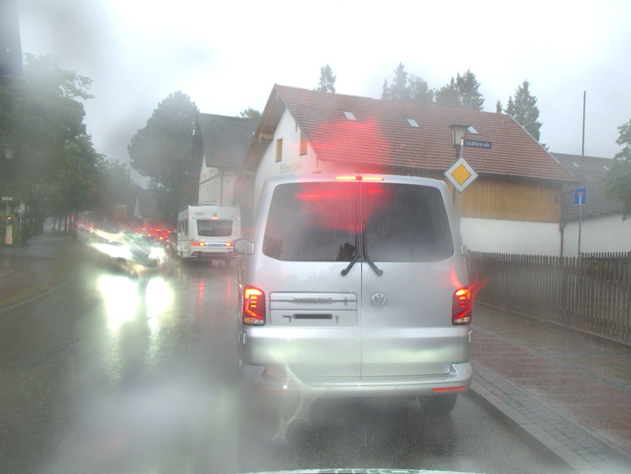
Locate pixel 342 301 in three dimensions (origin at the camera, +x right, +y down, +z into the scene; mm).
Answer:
(196, 451, 4692)

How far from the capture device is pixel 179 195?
7977 centimetres

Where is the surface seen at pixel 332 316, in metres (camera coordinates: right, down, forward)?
(0.13, 0.55, 4.66)

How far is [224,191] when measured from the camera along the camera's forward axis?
56057 millimetres

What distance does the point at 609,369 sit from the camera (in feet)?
22.2

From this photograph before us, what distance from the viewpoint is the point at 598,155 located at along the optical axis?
23235 millimetres

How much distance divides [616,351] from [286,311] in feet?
17.0

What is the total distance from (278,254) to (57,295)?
492 inches

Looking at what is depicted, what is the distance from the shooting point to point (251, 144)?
40.0 m

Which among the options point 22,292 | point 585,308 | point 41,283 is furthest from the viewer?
point 41,283

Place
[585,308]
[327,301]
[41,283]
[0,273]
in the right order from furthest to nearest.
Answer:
[0,273], [41,283], [585,308], [327,301]

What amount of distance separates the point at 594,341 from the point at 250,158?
33.8 metres

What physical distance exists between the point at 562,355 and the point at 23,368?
620cm

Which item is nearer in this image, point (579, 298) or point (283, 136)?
point (579, 298)

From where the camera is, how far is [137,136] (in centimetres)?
7598

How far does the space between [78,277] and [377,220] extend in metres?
17.9

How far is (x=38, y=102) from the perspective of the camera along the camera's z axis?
27.5 meters

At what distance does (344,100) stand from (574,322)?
28878mm

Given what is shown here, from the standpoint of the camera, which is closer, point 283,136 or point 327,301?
point 327,301

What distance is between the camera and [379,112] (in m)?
36.6

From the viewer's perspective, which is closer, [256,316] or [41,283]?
[256,316]

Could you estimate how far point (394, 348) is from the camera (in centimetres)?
467

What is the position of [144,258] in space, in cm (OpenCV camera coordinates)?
(-629, 76, 2362)
